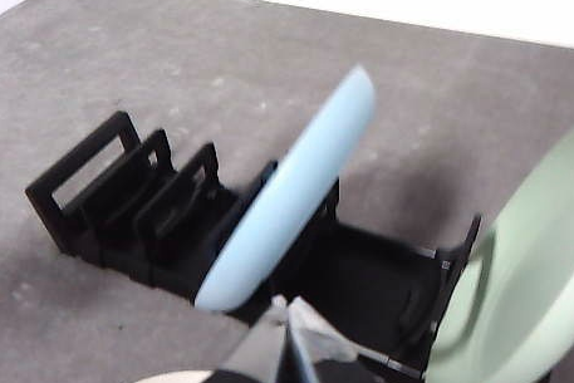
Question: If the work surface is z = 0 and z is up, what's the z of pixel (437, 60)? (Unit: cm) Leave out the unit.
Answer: 0.0

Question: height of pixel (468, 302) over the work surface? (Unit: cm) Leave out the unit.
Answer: 1.8

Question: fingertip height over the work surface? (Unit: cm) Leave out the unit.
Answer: 25.6

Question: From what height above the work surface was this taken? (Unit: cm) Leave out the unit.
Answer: 37.0

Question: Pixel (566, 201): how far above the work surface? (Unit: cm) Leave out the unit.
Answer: 10.0

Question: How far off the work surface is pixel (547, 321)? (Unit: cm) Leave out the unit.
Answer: 15.2

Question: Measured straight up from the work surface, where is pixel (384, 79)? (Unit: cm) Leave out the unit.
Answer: 0.0

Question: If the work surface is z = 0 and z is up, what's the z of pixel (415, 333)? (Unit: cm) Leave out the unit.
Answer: 2.7

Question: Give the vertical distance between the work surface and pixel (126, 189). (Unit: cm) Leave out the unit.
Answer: 4.5

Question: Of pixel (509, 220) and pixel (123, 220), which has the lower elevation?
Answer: pixel (123, 220)

